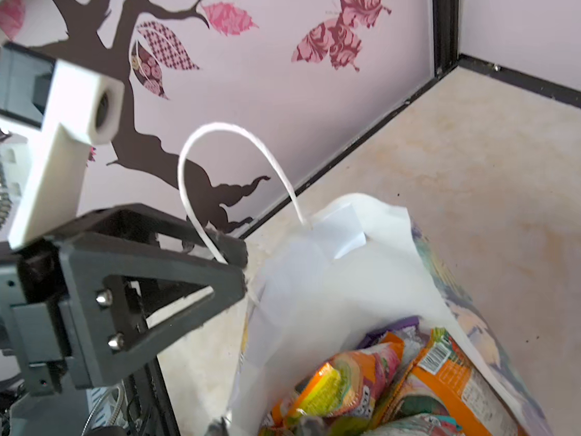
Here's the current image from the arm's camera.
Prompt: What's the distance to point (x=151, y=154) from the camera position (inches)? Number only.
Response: 20.4

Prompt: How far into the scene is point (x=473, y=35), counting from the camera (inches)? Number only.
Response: 26.0

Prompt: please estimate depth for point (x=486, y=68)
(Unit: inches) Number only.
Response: 25.7

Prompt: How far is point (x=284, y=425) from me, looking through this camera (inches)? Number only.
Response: 9.5

